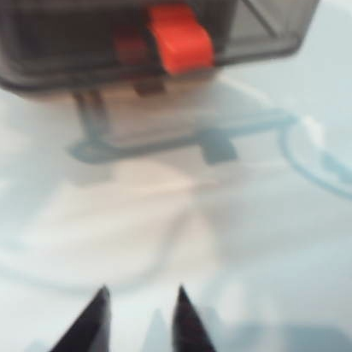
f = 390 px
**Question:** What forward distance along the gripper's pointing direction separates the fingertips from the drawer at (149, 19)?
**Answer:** 0.083 meters.

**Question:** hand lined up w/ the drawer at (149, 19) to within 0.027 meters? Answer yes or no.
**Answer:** No.

